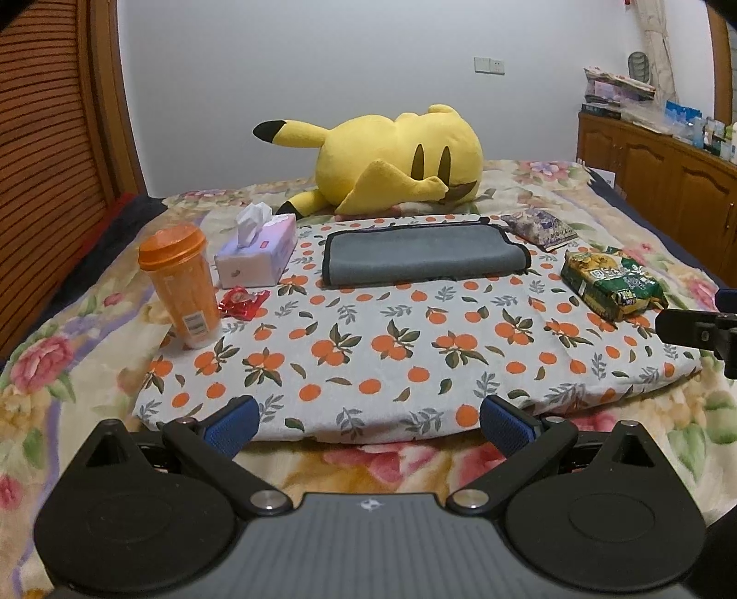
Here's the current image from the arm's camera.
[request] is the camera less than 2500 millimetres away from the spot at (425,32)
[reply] yes
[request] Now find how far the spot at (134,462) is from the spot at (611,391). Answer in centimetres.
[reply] 37.8 centimetres
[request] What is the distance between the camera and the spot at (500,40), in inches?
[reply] 49.6 inches
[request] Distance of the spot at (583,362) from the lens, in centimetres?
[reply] 30.5 centimetres
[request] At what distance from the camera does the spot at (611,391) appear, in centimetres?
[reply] 28.3 centimetres
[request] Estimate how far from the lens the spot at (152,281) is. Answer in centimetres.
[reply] 31.0 centimetres
